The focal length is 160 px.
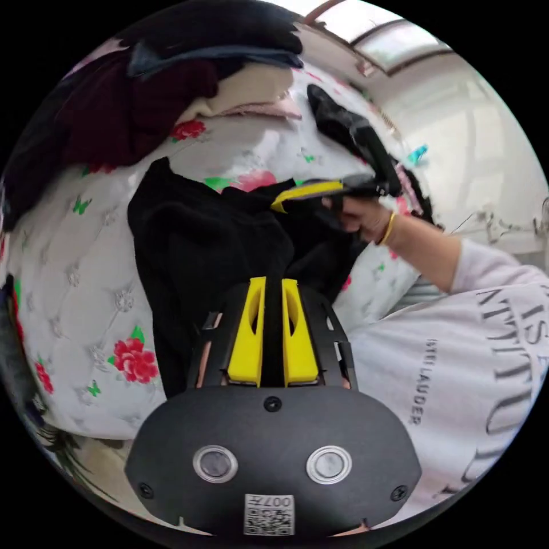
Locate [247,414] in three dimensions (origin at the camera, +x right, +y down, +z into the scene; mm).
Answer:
(-10, 45, 42)

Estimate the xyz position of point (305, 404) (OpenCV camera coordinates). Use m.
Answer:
(0.010, 0.044, 0.045)

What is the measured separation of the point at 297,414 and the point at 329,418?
0.037 ft

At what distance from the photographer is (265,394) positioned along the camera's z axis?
1.91 inches

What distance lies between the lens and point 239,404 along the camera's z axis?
0.148 feet

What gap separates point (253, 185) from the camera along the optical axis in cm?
26.2

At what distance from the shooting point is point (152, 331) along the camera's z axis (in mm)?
194

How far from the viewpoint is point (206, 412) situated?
41mm

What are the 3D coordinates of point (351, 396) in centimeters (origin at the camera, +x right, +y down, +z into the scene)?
(2.8, 4.4, 4.7)

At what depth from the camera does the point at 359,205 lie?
0.630 feet

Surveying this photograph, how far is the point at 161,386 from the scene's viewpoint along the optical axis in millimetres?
185

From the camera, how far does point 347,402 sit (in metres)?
0.045

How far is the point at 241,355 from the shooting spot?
0.067m
